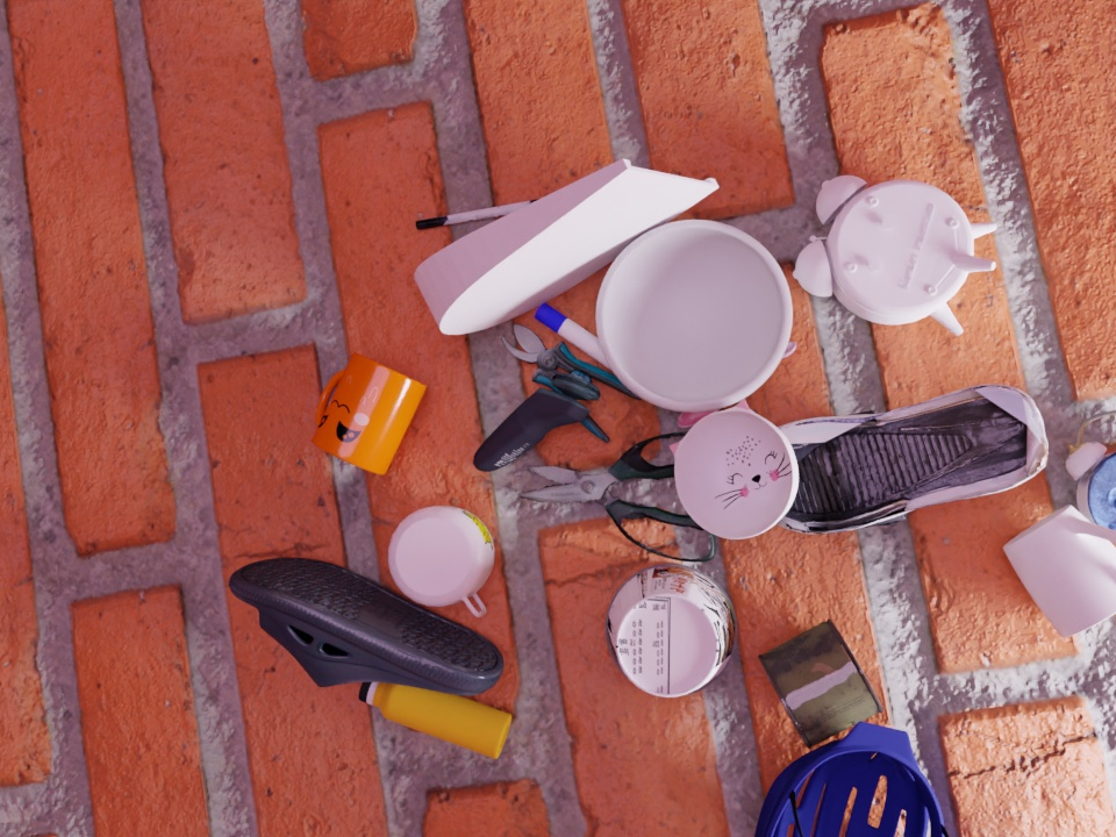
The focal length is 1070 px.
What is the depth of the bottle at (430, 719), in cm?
101.2
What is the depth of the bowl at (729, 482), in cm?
96.1
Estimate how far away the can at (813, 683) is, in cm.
93.8
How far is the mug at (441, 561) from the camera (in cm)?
100.9
